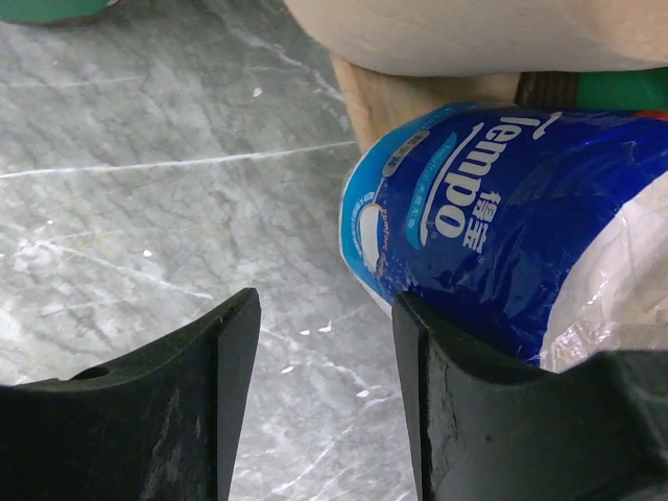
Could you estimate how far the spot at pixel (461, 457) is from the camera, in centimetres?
7.6 centimetres
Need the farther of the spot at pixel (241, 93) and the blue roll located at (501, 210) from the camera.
The spot at pixel (241, 93)
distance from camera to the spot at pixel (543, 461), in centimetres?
5.3 centimetres
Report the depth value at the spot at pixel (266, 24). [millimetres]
211 millimetres
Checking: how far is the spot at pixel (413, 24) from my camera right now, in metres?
0.101 metres
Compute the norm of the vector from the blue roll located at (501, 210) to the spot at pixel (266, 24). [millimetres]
167 millimetres
